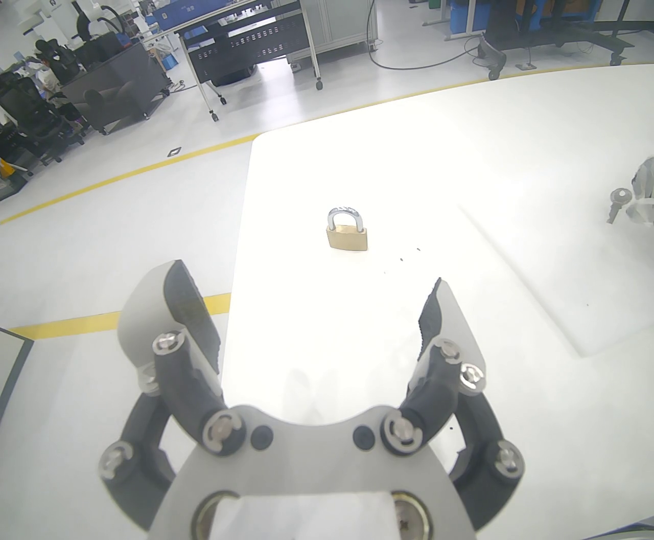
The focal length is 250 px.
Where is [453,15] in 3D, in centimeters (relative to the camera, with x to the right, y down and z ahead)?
(129.8, -241.5, 209.9)

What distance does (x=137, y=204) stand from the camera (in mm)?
1697

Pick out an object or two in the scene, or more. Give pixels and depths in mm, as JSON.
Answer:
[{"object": "brass padlock", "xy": [347, 232], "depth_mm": 268}]

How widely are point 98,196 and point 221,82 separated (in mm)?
1876

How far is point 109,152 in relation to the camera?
238.5cm

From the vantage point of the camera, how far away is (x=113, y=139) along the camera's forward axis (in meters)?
2.569

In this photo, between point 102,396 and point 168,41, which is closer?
point 102,396

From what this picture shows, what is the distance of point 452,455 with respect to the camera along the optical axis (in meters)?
0.155

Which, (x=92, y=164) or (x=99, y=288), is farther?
(x=92, y=164)

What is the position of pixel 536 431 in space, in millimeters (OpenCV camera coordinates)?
(165, 122, 169)

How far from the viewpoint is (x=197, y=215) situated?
1.466 m

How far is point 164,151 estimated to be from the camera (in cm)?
207.0

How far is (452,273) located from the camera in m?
0.246

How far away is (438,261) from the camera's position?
25.7 cm

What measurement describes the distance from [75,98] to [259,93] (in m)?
2.092

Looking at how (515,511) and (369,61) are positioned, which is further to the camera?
(369,61)

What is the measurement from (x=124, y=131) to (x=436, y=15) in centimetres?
397.0

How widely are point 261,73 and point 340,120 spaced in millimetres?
3038
